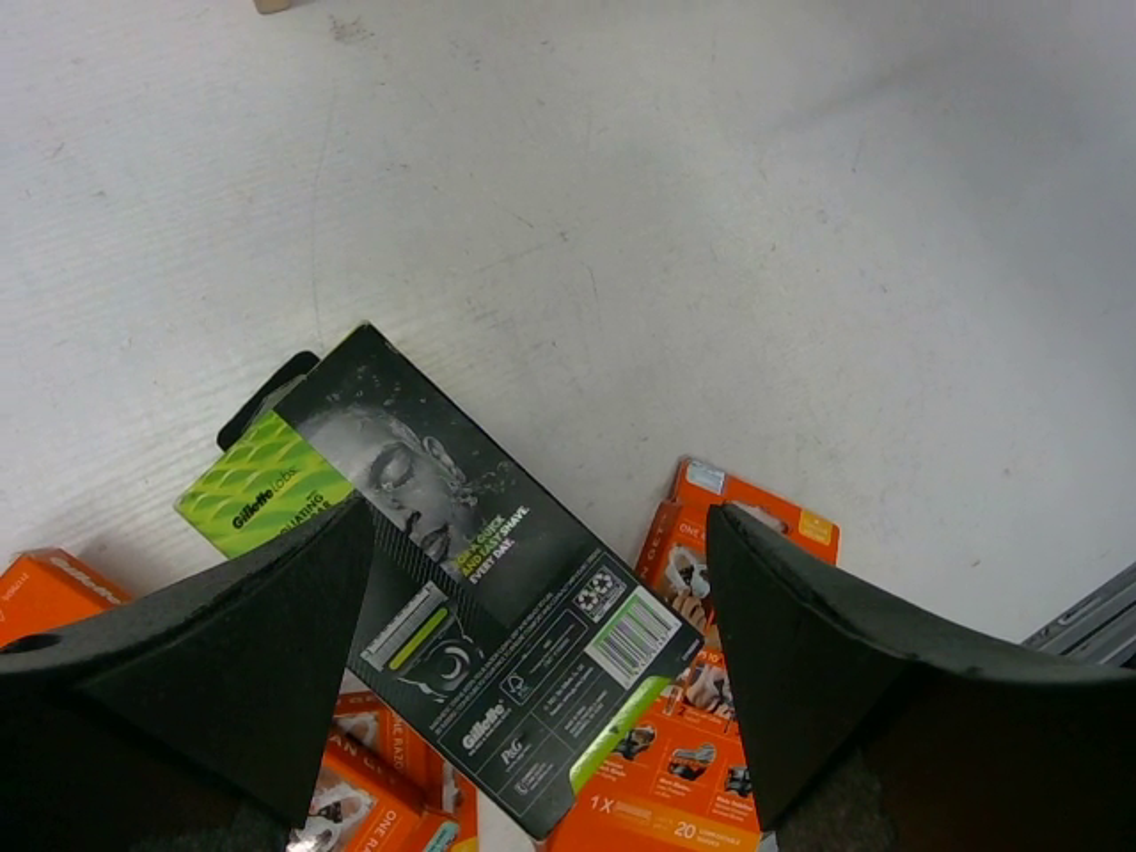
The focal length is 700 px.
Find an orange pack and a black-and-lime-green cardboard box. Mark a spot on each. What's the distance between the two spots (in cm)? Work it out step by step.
Orange pack: pixel (48, 590), depth ≈ 24.1 cm
Black-and-lime-green cardboard box: pixel (519, 646), depth ≈ 25.6 cm
Gap in the image plane ≈ 16.5 cm
Depth gap = 25.6 - 24.1 = 1.5 cm
Total distance = √(gap in the image plane² + depth gap²) = √(16.5² + 1.5²) = 16.6 cm
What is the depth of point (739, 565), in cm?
12.5
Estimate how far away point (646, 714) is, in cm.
31.7
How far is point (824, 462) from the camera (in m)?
0.374
